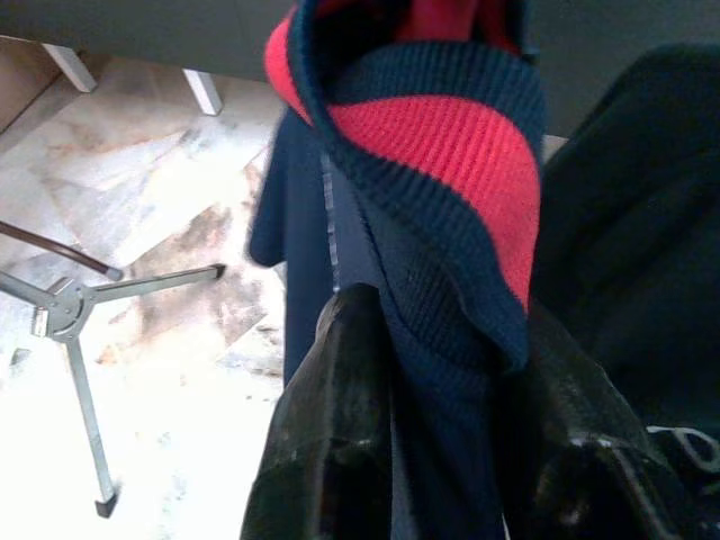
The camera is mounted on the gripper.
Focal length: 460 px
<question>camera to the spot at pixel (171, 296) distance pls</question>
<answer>93.1 centimeters</answer>
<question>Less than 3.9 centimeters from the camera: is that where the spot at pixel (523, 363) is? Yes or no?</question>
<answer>No</answer>
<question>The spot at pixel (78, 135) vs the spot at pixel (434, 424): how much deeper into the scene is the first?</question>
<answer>111.9 centimeters</answer>
